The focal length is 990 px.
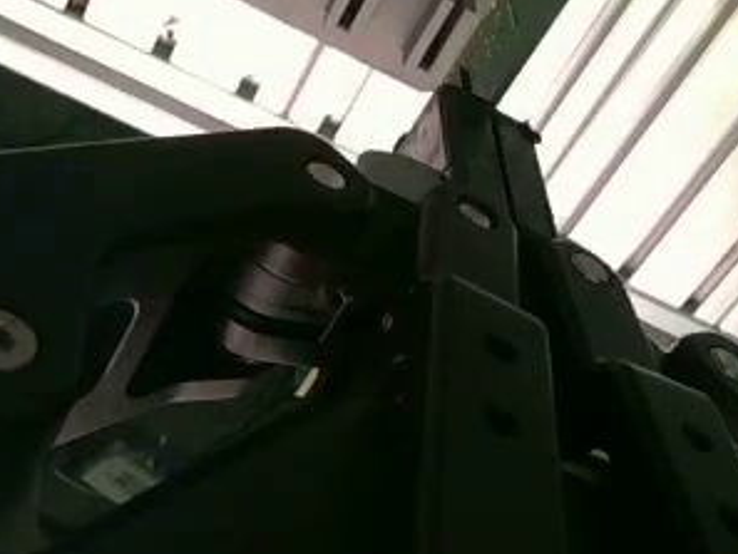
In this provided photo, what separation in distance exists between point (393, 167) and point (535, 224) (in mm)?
22

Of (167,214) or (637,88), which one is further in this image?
(637,88)

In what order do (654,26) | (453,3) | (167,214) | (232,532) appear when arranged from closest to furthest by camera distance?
(232,532) → (167,214) → (453,3) → (654,26)

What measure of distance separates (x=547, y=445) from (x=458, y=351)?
1.2 cm

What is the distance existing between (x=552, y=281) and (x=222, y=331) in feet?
0.141

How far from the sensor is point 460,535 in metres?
0.072

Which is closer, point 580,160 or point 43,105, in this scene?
point 580,160

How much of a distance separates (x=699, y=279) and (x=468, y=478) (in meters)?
0.425

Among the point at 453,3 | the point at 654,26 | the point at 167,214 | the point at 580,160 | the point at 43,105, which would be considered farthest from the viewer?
the point at 43,105

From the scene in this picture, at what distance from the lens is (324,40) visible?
0.408 meters

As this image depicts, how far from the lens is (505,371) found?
0.305 ft

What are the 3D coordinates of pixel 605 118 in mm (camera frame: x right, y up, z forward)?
(104, 70, 428)

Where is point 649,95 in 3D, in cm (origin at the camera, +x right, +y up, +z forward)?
(12.2, 7.9, 42.0)

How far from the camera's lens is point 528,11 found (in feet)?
0.559

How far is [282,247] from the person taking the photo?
0.110 m

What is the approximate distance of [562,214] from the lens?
1.507 feet

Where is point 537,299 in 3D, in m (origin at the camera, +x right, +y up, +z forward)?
(0.022, -0.003, 0.127)

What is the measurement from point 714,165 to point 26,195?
0.397 m

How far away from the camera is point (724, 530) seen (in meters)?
0.085

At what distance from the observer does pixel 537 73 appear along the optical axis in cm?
41.8

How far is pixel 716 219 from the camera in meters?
0.454

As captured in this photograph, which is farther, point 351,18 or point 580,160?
point 580,160

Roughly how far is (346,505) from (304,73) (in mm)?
364
